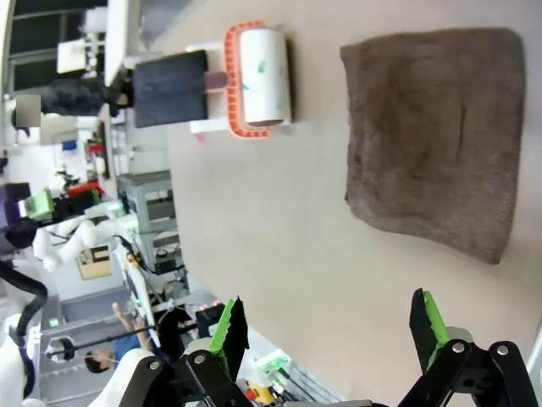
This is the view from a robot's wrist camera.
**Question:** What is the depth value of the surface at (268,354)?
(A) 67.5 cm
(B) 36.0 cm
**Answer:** (A)

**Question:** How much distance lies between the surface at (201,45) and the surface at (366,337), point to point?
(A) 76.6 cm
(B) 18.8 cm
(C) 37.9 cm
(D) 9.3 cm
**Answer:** (C)

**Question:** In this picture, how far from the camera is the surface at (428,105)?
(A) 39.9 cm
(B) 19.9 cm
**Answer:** (B)

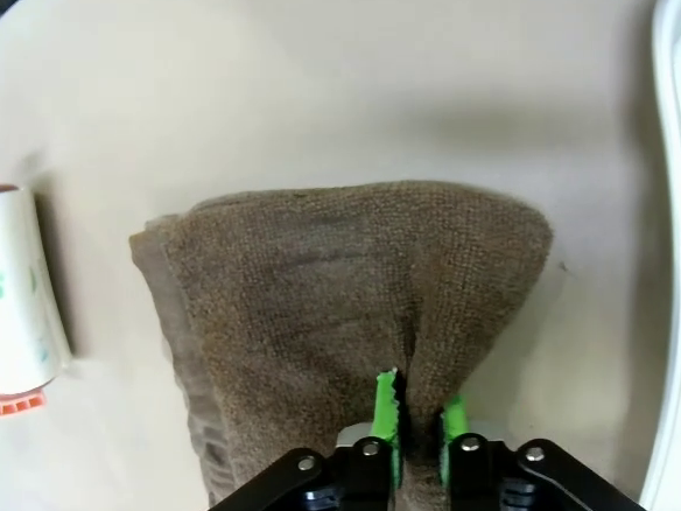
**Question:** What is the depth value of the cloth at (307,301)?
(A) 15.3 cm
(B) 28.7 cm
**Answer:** (A)

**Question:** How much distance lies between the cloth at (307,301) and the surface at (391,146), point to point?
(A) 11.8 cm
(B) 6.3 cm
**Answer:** (B)

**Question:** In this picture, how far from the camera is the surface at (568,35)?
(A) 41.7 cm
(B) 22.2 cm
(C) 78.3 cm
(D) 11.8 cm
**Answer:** (D)

